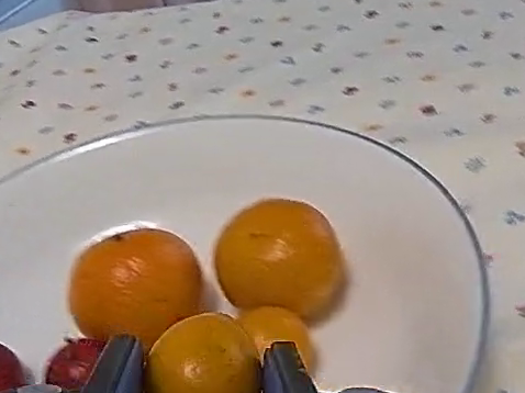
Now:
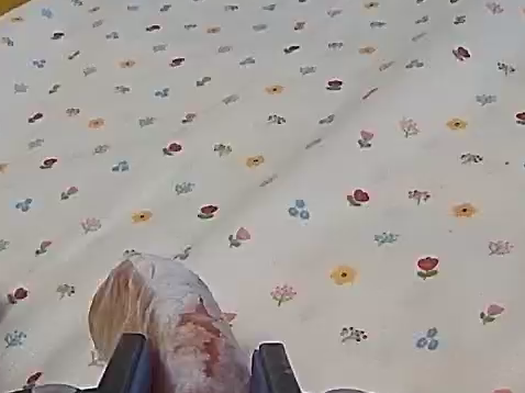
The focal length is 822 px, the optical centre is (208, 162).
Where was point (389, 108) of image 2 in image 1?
out of view
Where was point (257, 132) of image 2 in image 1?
out of view
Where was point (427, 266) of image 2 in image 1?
out of view
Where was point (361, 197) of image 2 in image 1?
out of view
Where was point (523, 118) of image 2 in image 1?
out of view
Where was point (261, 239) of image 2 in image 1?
out of view
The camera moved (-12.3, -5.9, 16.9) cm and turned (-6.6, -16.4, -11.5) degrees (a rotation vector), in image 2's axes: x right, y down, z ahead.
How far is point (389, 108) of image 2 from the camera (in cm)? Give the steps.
Match in image 1: out of view, so can't triangulate
Depth ≈ 29.7 cm
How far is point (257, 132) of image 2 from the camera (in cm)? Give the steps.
Match in image 1: out of view, so can't triangulate
Depth ≈ 32.0 cm
